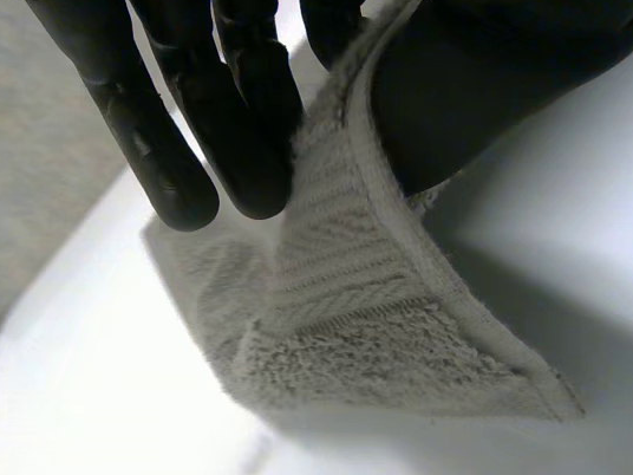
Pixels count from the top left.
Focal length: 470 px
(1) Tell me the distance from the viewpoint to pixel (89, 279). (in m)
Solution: 0.503 meters.
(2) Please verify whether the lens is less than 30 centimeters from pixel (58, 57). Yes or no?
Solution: No.
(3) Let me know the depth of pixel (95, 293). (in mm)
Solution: 467 millimeters.
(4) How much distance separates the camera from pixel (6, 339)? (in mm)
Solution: 596 millimeters.
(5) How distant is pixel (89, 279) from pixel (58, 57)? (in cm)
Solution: 30.9 centimeters.
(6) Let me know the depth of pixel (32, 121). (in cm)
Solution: 60.2 centimeters.
